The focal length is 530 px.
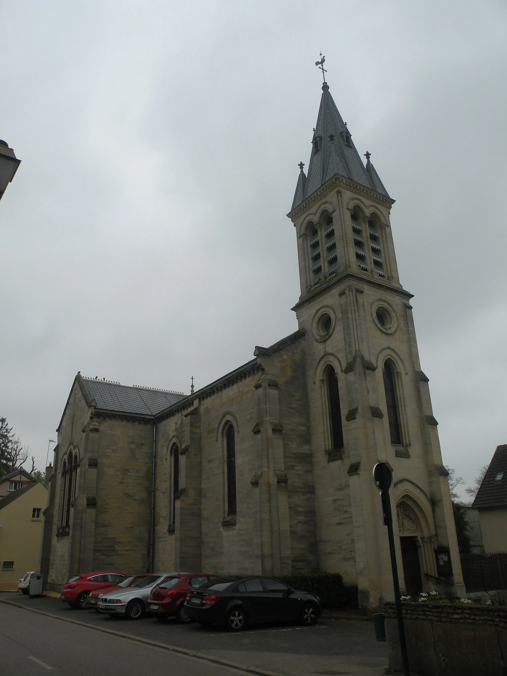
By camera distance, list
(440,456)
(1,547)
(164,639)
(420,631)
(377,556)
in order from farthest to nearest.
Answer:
(1,547) > (440,456) > (377,556) > (164,639) > (420,631)

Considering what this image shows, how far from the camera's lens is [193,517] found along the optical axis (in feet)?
85.7

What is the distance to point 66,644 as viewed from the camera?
13.1 meters

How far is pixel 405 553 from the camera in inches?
827

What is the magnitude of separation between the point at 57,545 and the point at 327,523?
748 inches

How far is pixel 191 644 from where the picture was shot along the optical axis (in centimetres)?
1288

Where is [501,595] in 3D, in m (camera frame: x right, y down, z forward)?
(10.00, 10.39, 21.58)

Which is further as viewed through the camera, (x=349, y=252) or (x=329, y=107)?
(x=329, y=107)

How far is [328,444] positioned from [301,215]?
12401mm

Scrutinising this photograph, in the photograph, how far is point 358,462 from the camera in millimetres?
19844

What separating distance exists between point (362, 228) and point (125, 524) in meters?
20.8

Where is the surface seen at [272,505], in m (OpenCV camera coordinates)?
(0.75, 6.57, 21.02)

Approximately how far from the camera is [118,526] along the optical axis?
1184 inches

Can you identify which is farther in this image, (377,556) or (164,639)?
(377,556)

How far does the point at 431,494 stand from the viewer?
21.9 meters

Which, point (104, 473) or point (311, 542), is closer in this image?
point (311, 542)

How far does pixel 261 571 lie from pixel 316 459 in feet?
16.6

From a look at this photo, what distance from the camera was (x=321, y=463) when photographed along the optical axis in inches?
883

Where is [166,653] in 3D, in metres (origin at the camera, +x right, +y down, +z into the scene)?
(-1.95, 7.06, 11.98)

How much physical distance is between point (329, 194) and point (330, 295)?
18.2ft

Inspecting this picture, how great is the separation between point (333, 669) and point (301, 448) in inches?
510

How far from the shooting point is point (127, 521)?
30406 millimetres

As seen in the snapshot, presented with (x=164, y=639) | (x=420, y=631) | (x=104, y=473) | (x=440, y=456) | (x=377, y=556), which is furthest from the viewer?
(x=104, y=473)
